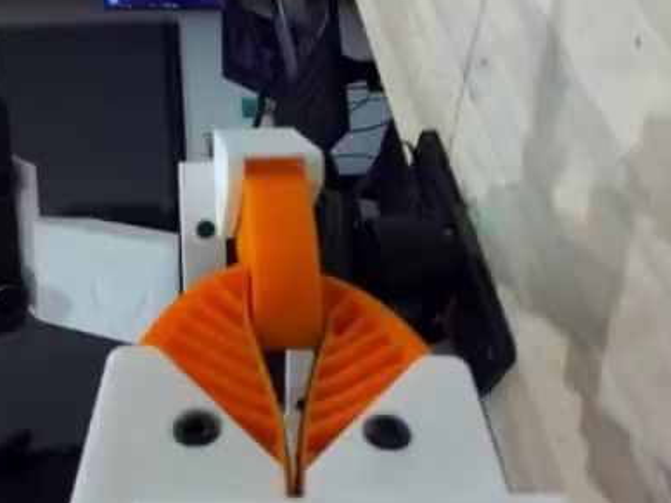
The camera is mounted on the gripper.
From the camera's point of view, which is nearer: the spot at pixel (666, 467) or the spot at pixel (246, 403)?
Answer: The spot at pixel (246, 403).
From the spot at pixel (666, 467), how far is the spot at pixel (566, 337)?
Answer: 8.6 cm.
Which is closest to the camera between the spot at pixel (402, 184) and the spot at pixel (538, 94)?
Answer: The spot at pixel (538, 94).
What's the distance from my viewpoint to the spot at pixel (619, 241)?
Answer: 30.7 cm.
